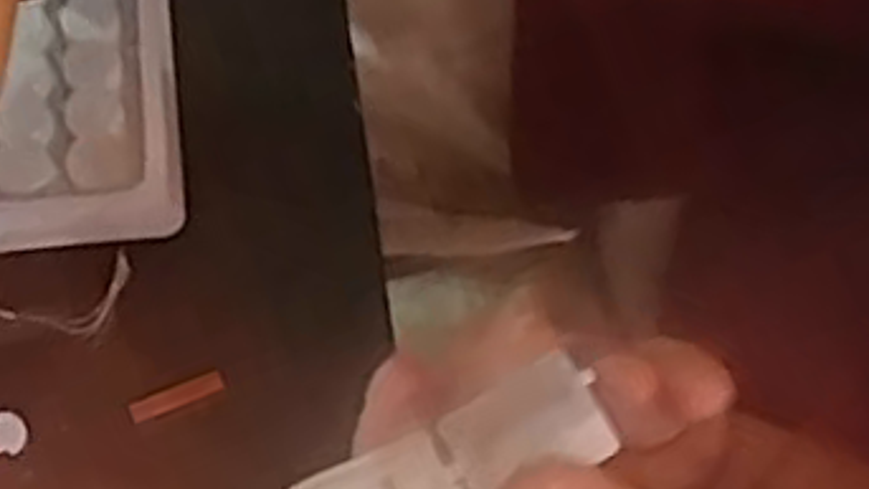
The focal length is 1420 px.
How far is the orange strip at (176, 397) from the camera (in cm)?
32.5
